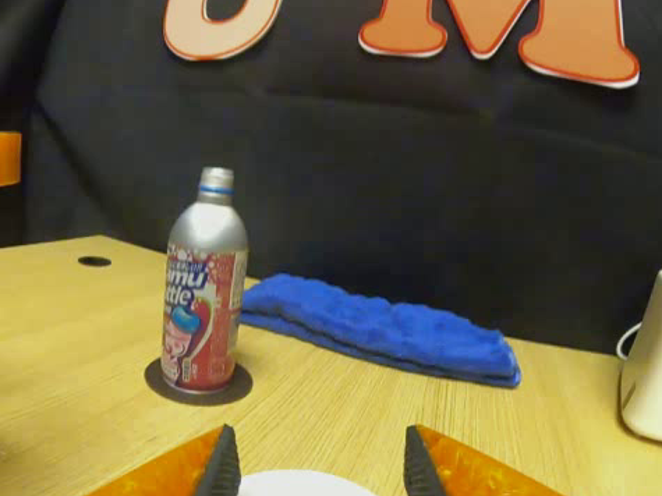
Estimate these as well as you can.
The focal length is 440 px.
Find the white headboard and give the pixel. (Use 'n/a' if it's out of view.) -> n/a
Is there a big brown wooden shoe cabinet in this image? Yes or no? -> No
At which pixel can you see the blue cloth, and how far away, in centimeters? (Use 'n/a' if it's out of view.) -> (383, 329), 50.9cm
